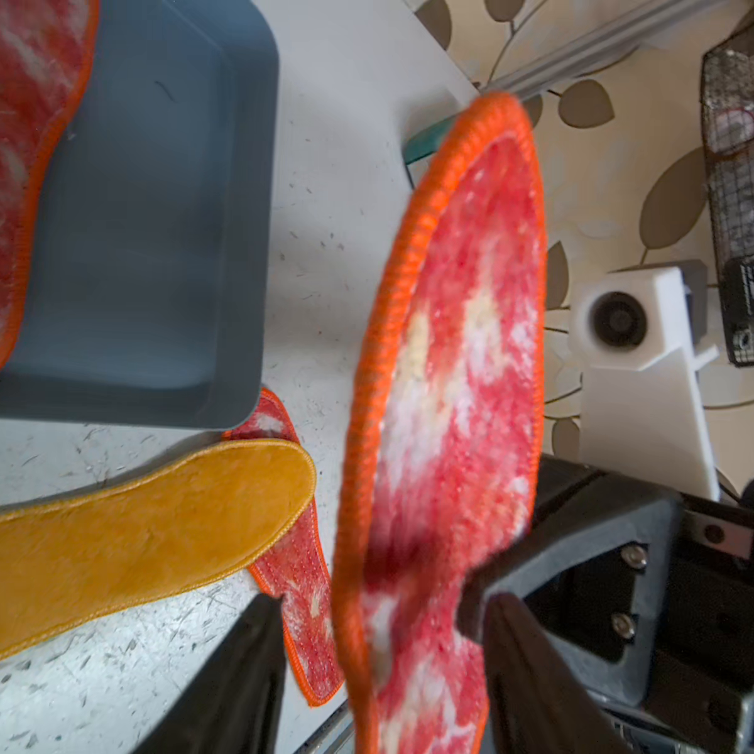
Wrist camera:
From the wrist camera view, is the orange edging at (495, 119) on the gripper's left side? Reply YES or NO. Answer: NO
Along the gripper's axis, how far is the orange edging at (495, 119) ahead of the jaws? Reply in plain English. Answer: Estimated 37 mm.
Please report the up or down distance, in the wrist camera image, between the gripper's pointing line and the orange edging at (495, 119). Reply in plain English. Answer: Estimate: 93 mm up.
